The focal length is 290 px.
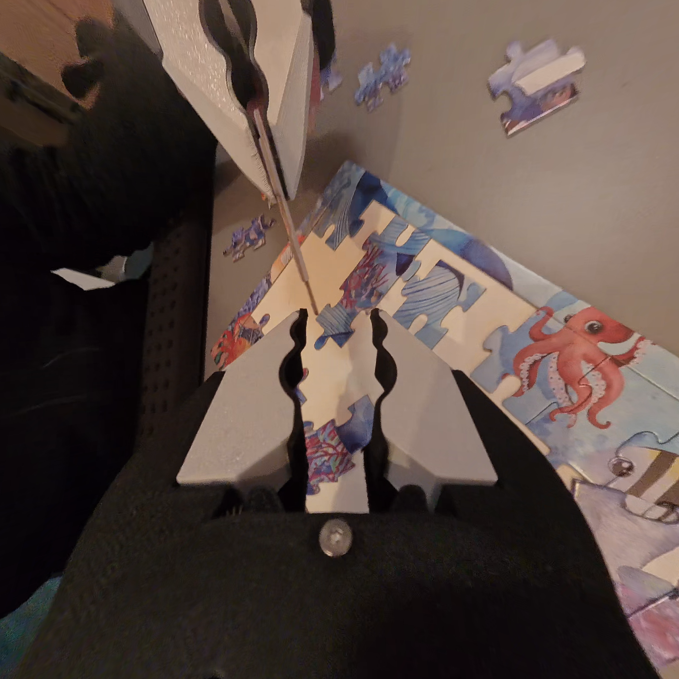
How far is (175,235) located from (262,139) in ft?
0.890

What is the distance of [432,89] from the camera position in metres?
0.202

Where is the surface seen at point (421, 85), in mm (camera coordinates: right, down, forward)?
(60, -184, 207)

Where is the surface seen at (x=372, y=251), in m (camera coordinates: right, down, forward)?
(0.024, -0.063, 0.206)

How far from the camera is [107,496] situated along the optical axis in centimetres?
5.9

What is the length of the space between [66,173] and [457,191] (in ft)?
1.267

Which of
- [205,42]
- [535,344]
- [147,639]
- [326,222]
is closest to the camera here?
[147,639]

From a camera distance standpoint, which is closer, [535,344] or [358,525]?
[358,525]

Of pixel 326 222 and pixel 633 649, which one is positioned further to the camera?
pixel 326 222

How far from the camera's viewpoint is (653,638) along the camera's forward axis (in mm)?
106

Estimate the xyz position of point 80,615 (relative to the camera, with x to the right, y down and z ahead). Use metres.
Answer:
(-0.039, 0.042, 0.044)

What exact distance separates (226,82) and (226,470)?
139 mm

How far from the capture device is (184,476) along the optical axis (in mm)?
63

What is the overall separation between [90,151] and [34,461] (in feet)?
0.939

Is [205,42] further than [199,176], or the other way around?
[199,176]

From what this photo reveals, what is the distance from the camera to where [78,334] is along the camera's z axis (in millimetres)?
292

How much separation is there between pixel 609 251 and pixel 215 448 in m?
0.182

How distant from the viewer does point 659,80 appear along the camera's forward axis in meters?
0.134

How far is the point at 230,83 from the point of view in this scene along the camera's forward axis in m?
0.113

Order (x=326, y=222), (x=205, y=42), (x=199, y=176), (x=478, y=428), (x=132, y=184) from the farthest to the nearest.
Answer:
1. (x=199, y=176)
2. (x=132, y=184)
3. (x=326, y=222)
4. (x=205, y=42)
5. (x=478, y=428)

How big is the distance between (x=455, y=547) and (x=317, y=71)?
0.210 meters

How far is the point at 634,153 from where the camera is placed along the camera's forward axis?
0.442ft

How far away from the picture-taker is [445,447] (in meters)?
0.069
